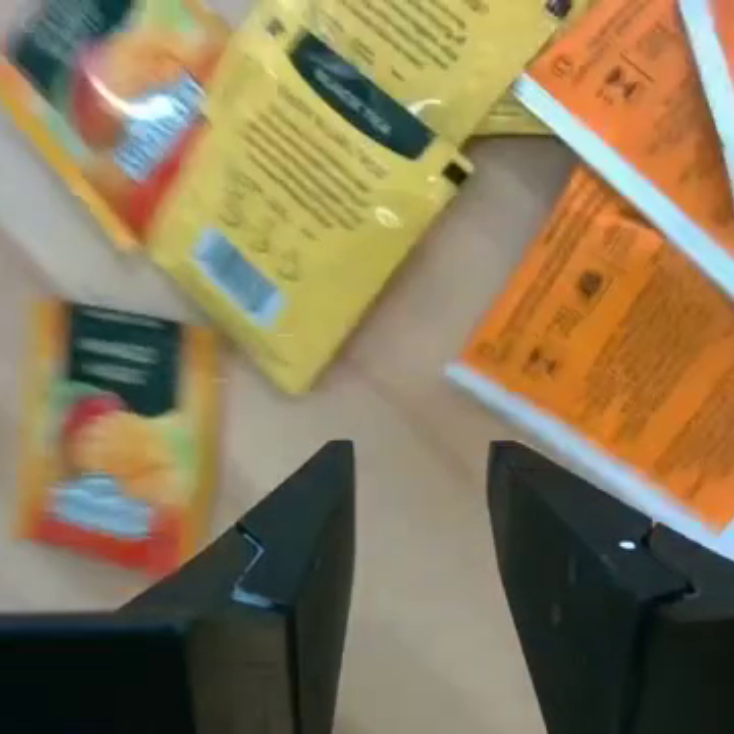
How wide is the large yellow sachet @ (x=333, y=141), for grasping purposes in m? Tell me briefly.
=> 0.063 metres
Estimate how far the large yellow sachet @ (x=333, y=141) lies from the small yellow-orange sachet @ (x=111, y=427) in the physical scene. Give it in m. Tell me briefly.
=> Approximately 0.104 metres.
